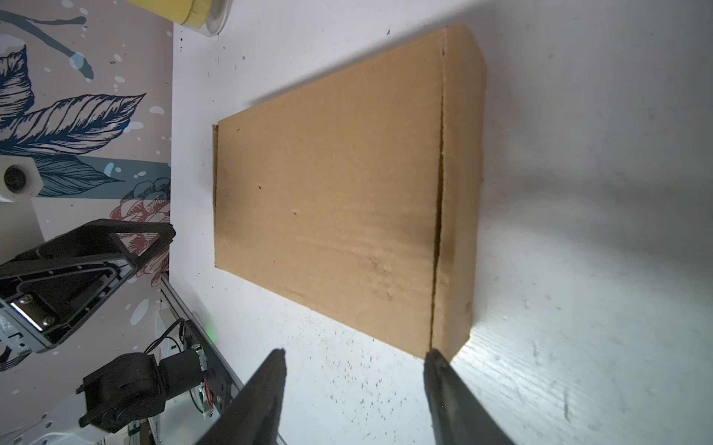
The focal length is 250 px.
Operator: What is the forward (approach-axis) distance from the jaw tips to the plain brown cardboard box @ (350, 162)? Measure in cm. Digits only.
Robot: 9.7
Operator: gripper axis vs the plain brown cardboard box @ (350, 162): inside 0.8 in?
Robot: no
